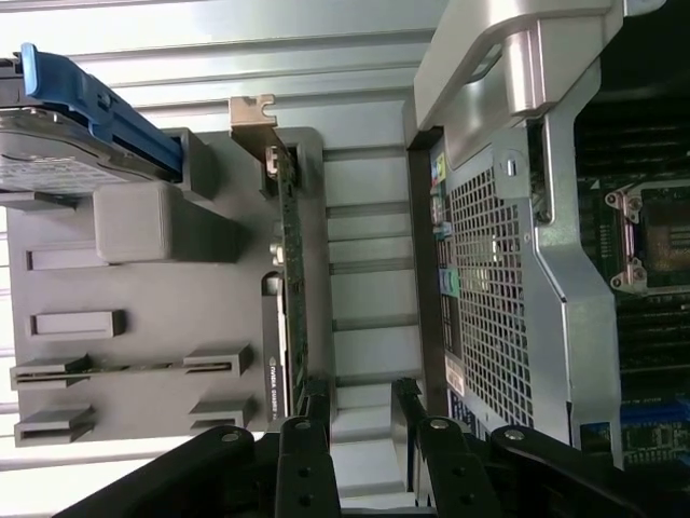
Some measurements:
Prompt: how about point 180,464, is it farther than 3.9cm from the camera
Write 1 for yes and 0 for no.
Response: 1

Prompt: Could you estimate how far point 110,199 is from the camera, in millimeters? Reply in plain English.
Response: Measured from the camera, point 110,199 is 149mm away.

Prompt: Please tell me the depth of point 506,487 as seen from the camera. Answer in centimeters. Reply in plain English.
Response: Point 506,487 sits 9.8cm from the camera.

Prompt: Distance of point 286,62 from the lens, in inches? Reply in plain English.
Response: Point 286,62 is at a depth of 11.5in.

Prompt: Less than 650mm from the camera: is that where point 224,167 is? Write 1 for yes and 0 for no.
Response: 1

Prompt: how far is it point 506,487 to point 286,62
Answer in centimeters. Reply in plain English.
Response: In the real scene, point 506,487 and point 286,62 are separated by 28.3cm, point to point.

